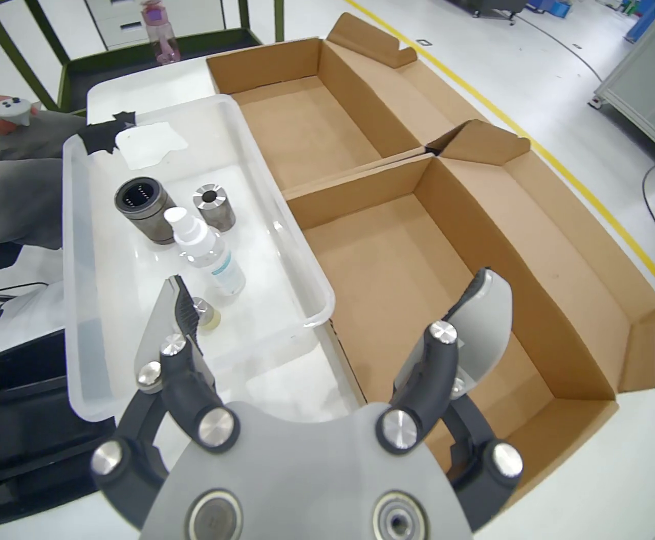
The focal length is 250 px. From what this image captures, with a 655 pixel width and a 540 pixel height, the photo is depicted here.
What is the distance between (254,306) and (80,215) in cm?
19.7

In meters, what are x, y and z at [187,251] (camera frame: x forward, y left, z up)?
(0.193, 0.106, 0.006)

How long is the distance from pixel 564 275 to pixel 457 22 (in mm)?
3322

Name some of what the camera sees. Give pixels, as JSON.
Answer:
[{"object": "bearing", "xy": [140, 206]}]

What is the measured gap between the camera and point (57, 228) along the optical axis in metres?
0.455

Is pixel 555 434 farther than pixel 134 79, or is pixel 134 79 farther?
pixel 134 79

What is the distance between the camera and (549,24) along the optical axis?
8.947 ft

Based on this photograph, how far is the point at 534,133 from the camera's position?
1509 mm

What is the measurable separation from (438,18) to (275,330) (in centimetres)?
339.8

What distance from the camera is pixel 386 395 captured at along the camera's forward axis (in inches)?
9.76

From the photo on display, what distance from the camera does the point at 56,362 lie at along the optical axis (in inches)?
20.33

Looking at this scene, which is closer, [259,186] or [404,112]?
[259,186]

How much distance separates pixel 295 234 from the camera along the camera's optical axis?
0.215 m

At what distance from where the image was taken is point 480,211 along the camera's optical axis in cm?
27.8

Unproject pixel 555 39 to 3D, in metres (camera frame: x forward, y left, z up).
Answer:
(2.493, -2.837, 2.639)

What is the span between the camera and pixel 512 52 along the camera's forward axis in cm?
209.0

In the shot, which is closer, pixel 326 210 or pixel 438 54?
pixel 326 210

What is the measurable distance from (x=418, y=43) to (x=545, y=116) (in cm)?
115.6
